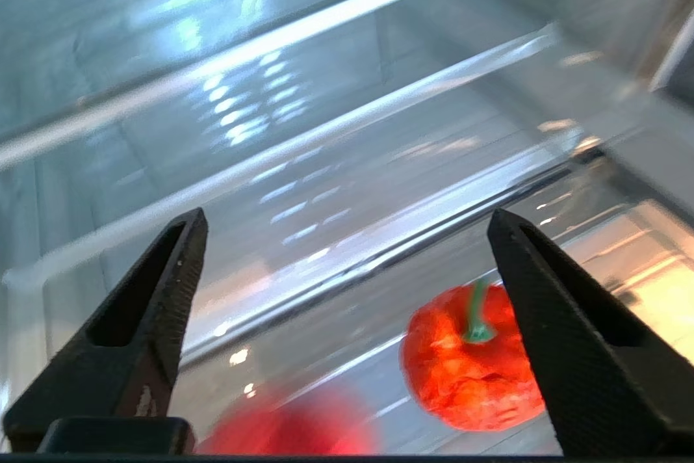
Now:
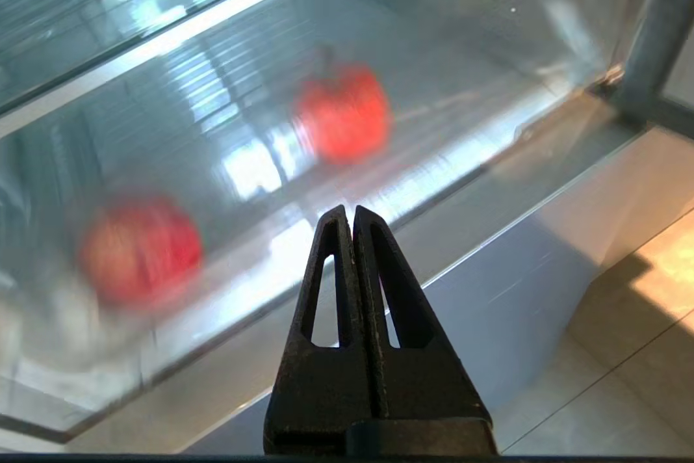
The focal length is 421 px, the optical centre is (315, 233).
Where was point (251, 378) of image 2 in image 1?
[222, 403]
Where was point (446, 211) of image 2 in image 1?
[438, 251]
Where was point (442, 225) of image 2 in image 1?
[433, 266]
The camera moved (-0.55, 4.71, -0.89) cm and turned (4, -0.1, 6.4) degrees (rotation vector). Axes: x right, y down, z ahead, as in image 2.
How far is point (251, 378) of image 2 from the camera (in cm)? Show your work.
Match in image 1: (222, 403)
Lens distortion: small
Without the rotation = (222, 403) rotated by (-4, 0.1, -6.4) degrees = (242, 448)
Shift in y = 448 - 378 = 70 px
Pixels from centre = 448 - 233 = 215 px
Depth = (focal length · move down - pixels from centre · move ahead) / shift = (421 · 4.71 - 215 · (-0.89)) / 70 = (1982.91 - (-191.35)) / 70 = 2174.26 / 70 = 31.1 cm
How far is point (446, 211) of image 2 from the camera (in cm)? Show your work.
Match in image 1: (438, 251)
Lens distortion: small
Without the rotation = (438, 251) rotated by (-4, 0.1, -6.4) degrees = (442, 267)
Shift in y = 267 - 211 = 56 px
Pixels from centre = 267 - 233 = 34 px
Depth = (focal length · move down - pixels from centre · move ahead) / shift = (421 · 4.71 - 34 · (-0.89)) / 56 = (1982.91 - (-30.26)) / 56 = 2013.17 / 56 = 35.9 cm
